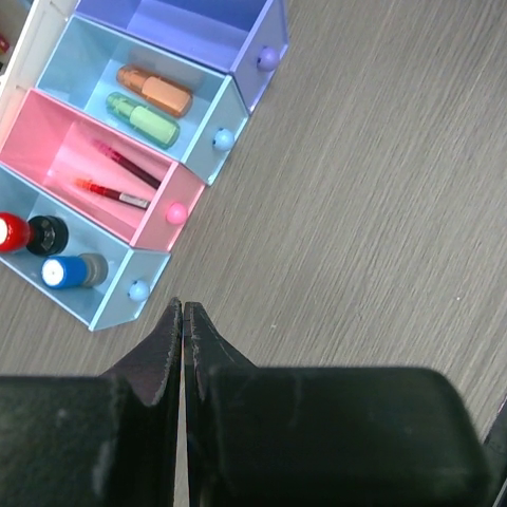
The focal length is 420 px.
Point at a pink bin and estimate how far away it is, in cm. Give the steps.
Pixel: (50, 148)
Opposite edges: (79, 211), (119, 133)
Apparent size = sqrt((119 - 79)^2 + (211 - 133)^2) = 88 px
Actual size ≈ 8.4 cm
Depth = focal length * actual size / apparent size = 420 * 8.4 / 88 = 40.1 cm
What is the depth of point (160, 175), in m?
0.394
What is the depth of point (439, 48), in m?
0.334
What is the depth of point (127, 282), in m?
0.339
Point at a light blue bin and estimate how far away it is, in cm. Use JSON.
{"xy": [101, 306], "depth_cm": 32.6}
